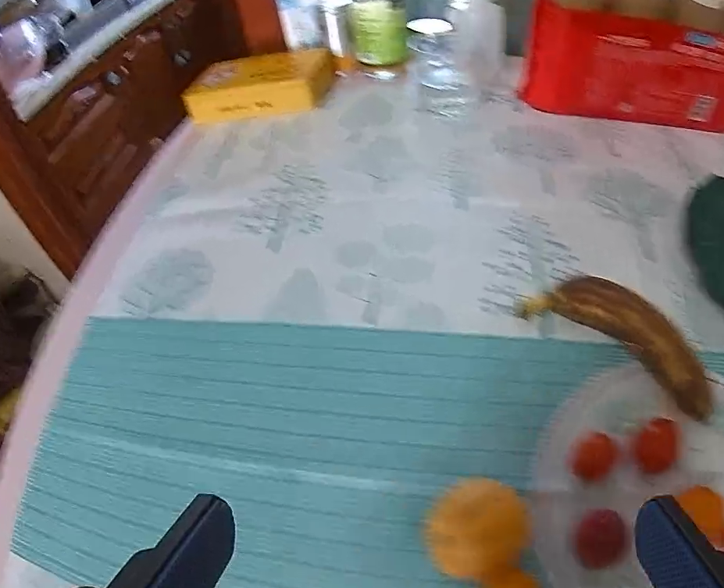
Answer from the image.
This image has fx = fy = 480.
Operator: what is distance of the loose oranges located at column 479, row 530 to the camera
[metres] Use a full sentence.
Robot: In camera coordinates, the loose oranges located at column 479, row 530 has a depth of 0.205 metres.
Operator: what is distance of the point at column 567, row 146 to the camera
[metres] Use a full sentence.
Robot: In camera coordinates, the point at column 567, row 146 has a depth of 0.468 metres.
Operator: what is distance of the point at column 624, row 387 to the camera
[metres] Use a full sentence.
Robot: In camera coordinates, the point at column 624, row 387 has a depth of 0.289 metres.
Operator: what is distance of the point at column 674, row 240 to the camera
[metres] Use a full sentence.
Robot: In camera coordinates, the point at column 674, row 240 has a depth of 0.365 metres.
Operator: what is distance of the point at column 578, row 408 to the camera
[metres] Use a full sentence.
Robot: In camera coordinates, the point at column 578, row 408 has a depth of 0.287 metres.
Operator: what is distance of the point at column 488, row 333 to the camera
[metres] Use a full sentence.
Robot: In camera coordinates, the point at column 488, row 333 has a depth of 0.334 metres.
